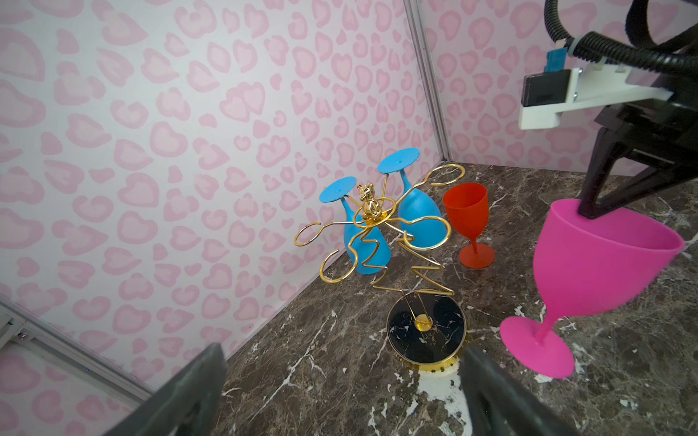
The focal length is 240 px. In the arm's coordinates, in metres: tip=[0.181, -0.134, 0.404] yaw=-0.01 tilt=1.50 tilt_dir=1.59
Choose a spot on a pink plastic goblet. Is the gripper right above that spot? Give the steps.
Pink plastic goblet: pixel (600, 259)
Spot straight below the gripper: below the picture
Offset right in the picture ≈ 0.180 m
Offset up in the picture ≈ 0.097 m
Picture right, in the arm's axes = (cos(yaw), sin(yaw)) = (cos(-0.01), sin(-0.01)) = (1.000, -0.010)
Picture up, in the arm's axes = (-sin(yaw), cos(yaw)) = (0.010, 1.000)
Move = offset right * picture right + offset up * picture up = 0.180 * (1.000, -0.010) + 0.097 * (0.010, 1.000) = (0.181, 0.095) m
Target = tip + move = (0.181, -0.134) + (0.181, 0.095) = (0.362, -0.039) m
Distance to move = sqrt(0.181^2 + 0.095^2) = 0.204 m
Lined up (within 0.02 m)? 0.204 >= 0.02, so no
